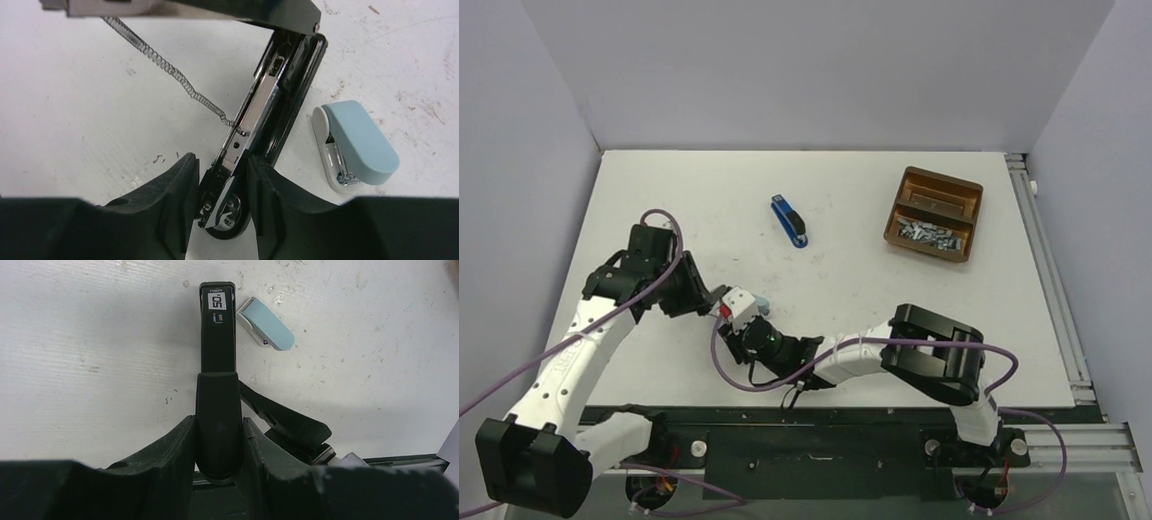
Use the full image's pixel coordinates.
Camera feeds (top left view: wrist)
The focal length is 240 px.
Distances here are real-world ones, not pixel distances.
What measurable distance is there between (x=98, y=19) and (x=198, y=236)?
218 millimetres

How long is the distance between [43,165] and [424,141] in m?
0.304

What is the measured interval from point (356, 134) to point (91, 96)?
0.209 meters

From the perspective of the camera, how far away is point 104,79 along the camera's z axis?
207 millimetres

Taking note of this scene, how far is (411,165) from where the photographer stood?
17.9 centimetres

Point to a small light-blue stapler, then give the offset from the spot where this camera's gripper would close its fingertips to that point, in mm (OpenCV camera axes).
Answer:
[357, 143], offset (80, -10, -10)

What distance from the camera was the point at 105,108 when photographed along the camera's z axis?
19.9 centimetres

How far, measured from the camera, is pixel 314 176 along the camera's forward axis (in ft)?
0.585

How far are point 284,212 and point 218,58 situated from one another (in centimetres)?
17.1

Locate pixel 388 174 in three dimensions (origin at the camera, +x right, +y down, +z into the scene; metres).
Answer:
(0.089, 0.025, 0.129)

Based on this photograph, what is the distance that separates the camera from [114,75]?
20.7cm

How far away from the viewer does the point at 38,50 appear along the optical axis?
0.713 ft

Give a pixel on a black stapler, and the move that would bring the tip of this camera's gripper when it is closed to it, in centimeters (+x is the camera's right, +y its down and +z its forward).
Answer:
(281, 81), offset (3.3, -4.5, -1.8)

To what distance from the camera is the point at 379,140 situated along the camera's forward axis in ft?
0.459

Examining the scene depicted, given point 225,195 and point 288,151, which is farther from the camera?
point 288,151

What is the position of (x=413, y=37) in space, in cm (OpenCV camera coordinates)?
(16.8, -8.4, 21.0)

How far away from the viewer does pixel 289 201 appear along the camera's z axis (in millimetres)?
75

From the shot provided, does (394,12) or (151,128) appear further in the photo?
(394,12)

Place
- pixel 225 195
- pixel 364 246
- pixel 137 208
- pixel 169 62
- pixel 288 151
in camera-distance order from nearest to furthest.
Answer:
1. pixel 364 246
2. pixel 137 208
3. pixel 225 195
4. pixel 288 151
5. pixel 169 62
